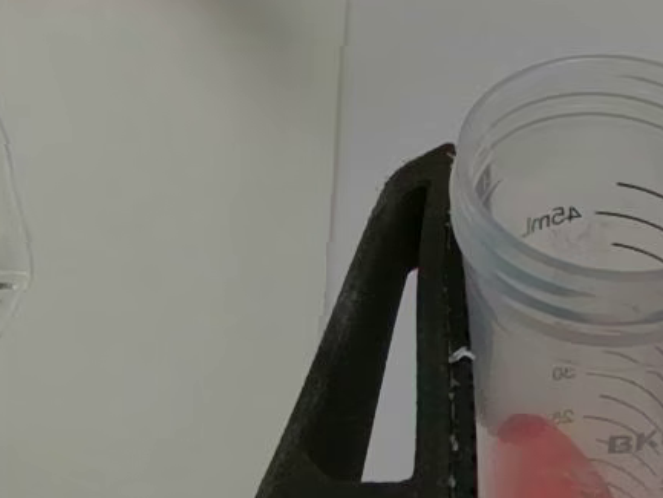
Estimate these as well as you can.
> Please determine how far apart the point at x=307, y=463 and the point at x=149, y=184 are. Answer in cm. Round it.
~27 centimeters.
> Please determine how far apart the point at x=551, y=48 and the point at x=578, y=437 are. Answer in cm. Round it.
~31 centimeters.
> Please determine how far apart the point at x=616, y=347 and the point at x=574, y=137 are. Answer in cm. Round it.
~3 centimeters.
